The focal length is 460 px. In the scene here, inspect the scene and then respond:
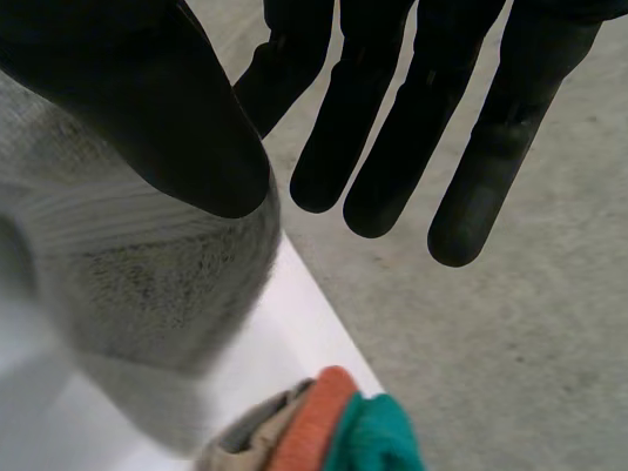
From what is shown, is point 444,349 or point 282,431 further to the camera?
point 444,349

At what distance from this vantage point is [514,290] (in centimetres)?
65.2

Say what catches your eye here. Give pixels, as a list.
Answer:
- towel (137, 288)

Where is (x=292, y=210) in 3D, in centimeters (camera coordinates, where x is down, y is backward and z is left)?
(-3.9, -74.5, 3.4)

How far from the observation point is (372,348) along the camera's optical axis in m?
0.741

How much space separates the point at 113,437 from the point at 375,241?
47.0 centimetres

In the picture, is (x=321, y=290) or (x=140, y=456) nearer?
(x=140, y=456)

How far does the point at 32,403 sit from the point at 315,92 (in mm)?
549

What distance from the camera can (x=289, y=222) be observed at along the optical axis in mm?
751

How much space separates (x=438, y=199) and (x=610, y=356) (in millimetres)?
317

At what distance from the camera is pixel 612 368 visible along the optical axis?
0.626 m

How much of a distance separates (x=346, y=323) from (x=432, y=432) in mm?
222

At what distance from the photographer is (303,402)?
0.410m

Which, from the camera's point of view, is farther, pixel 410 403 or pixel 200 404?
pixel 410 403

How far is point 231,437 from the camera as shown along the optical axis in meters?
0.418

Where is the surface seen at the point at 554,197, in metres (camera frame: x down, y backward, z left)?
(-0.050, -0.615, -0.319)

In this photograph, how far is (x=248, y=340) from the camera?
51.9cm

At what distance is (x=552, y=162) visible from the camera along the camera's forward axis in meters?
0.609
